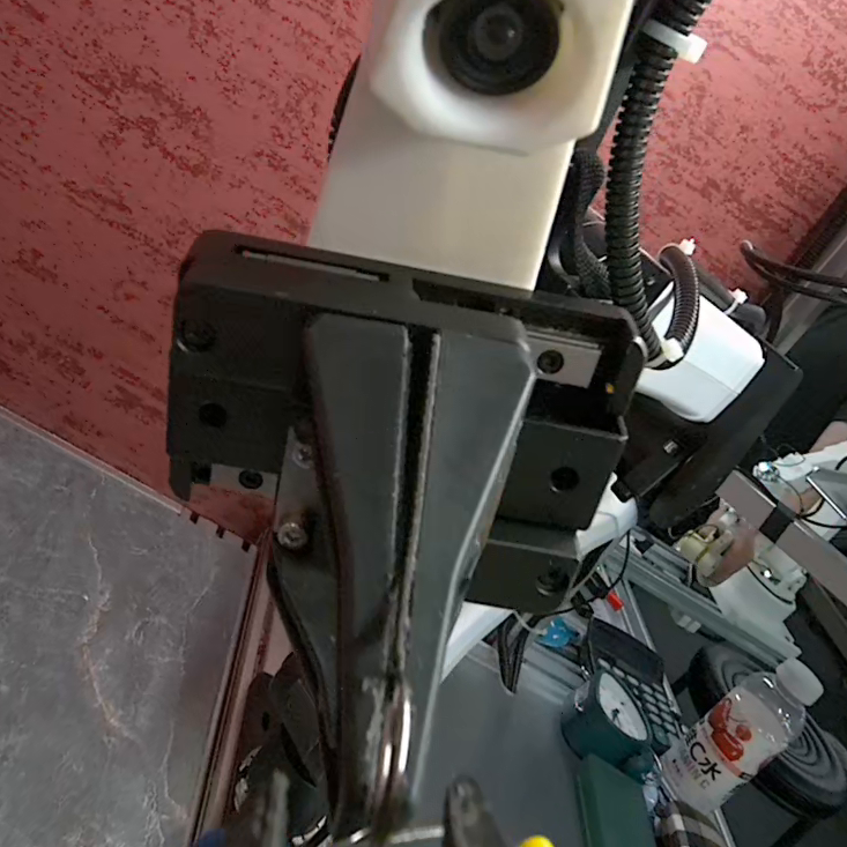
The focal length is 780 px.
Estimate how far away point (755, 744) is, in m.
0.766
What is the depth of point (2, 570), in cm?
58.8
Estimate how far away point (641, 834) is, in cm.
72.8
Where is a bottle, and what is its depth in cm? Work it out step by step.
Location: (748, 728)
Edge pixels: (674, 794), (809, 673)
Apparent span = √((809 − 674)² + (794 − 673)²) = 181 px
True span ≈ 17.5 cm
Depth = focal length × true span / apparent span = 780 × 17.5 / 181 = 75.4 cm
